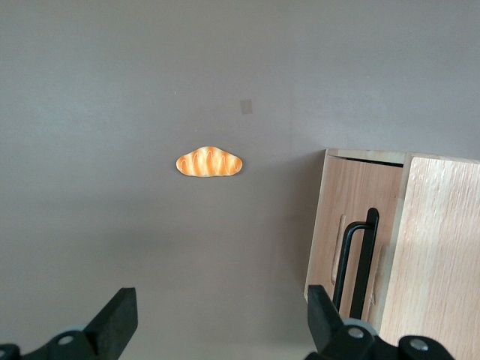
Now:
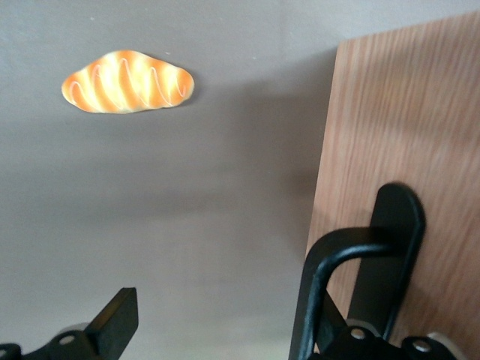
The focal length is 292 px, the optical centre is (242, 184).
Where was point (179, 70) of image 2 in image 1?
[235, 157]
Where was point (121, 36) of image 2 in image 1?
[208, 139]
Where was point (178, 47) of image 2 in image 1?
[235, 146]
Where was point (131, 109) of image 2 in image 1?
[208, 175]
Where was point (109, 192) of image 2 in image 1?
[186, 220]
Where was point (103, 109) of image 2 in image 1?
[195, 174]
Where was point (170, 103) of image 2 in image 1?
[229, 173]
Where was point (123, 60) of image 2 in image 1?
[209, 151]
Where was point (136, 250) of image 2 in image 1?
[194, 260]
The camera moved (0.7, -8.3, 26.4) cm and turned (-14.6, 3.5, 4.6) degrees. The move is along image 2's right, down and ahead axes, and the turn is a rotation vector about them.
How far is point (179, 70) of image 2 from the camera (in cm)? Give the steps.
Match in image 1: (235, 157)
Lens distortion: small
With the camera's turn undone = (235, 157) rotated by (14.6, -3.5, -4.6) degrees = (211, 80)
Shift in x = 211 − 179 = 32 px
Pixels from centre = 211 − 242 = -31 px
Depth = (focal length × move right − pixels from centre × move ahead) ÷ shift = (292 × 0.7 − (-31) × 26.4) ÷ 32 = (204.4 − (-818.4)) ÷ 32 = 1022.8 ÷ 32 = 32.0 cm
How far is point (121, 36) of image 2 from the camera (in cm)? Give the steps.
Match in image 1: (208, 139)
Lens distortion: small
With the camera's turn undone = (208, 139) rotated by (14.6, -3.5, -4.6) degrees = (179, 61)
Shift in x = 179 − 121 = 58 px
Pixels from centre = 179 − 242 = -63 px
Depth = (focal length × move right − pixels from centre × move ahead) ÷ shift = (292 × 0.7 − (-63) × 26.4) ÷ 58 = (204.4 − (-1663.2)) ÷ 58 = 1867.6 ÷ 58 = 32.2 cm
